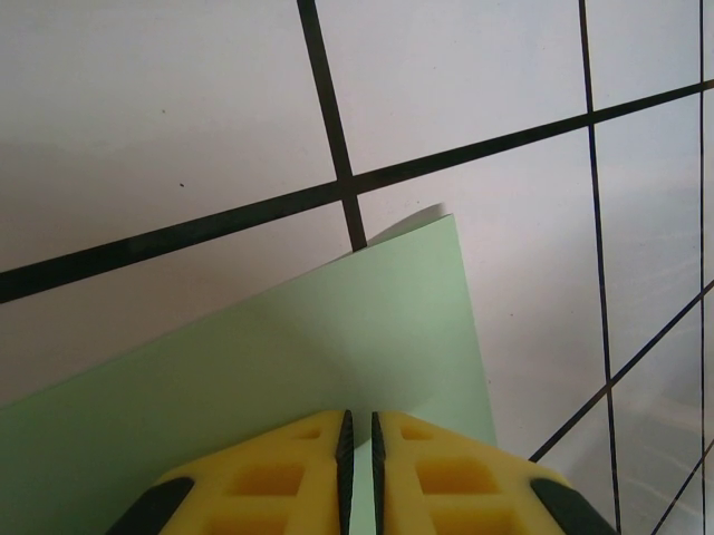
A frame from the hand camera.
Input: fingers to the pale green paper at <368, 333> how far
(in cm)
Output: 2 centimeters
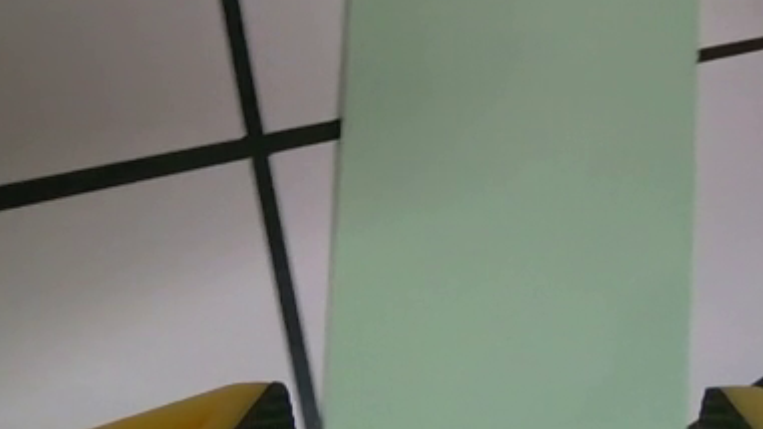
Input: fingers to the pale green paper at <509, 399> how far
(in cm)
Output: 9 centimeters
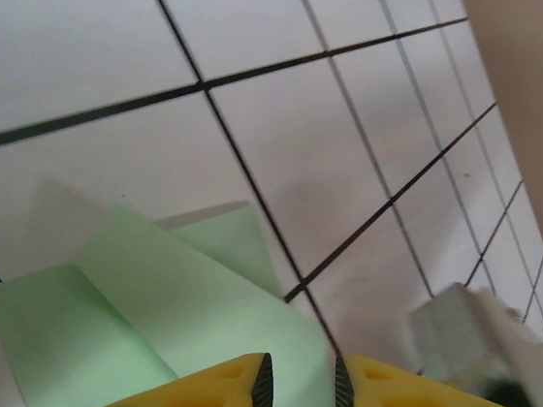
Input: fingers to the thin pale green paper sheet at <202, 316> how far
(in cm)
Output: 6 centimeters
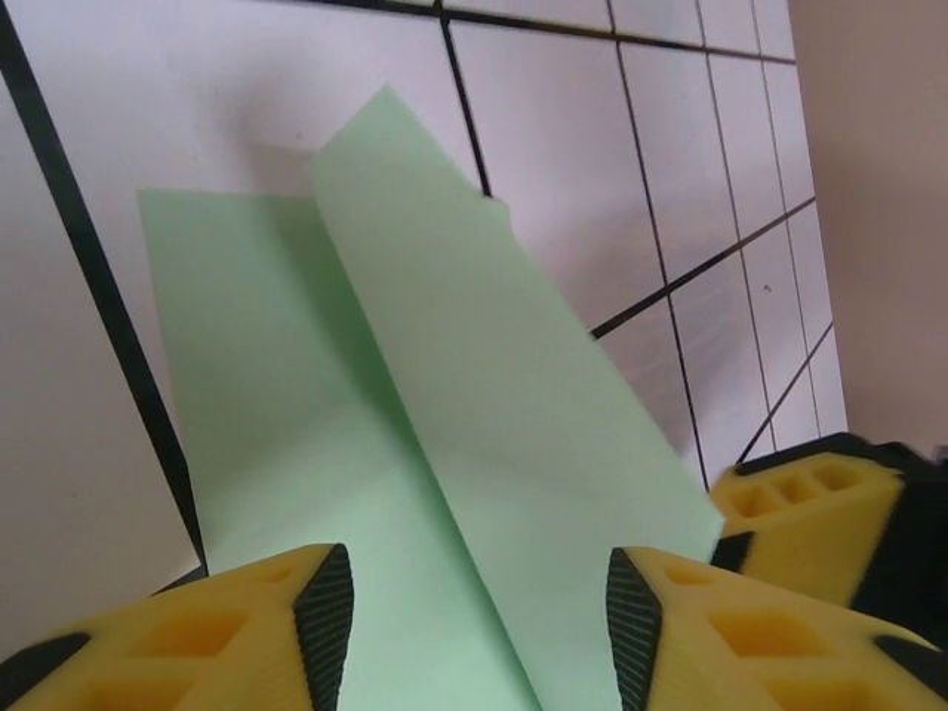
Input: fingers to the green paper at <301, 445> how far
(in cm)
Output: 4 centimeters
